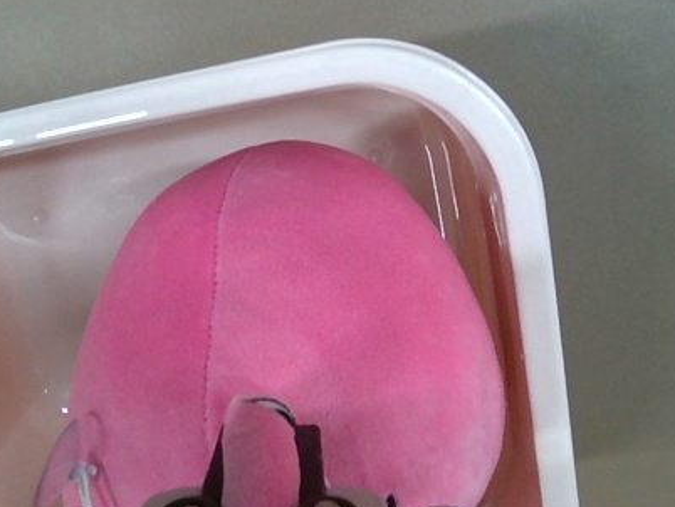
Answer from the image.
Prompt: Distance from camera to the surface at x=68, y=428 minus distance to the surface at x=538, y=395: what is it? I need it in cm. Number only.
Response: -3.3

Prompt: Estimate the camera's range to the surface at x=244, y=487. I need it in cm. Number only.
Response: 12.4

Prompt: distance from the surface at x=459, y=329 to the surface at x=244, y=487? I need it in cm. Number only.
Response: 8.8

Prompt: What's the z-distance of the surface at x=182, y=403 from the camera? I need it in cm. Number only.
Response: 16.6

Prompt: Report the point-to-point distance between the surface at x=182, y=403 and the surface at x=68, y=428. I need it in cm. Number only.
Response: 5.0

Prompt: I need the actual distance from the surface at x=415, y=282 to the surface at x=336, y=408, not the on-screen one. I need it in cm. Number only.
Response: 4.5

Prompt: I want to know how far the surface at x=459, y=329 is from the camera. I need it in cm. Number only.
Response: 19.1

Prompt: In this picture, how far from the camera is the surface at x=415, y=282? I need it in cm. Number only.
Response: 19.1

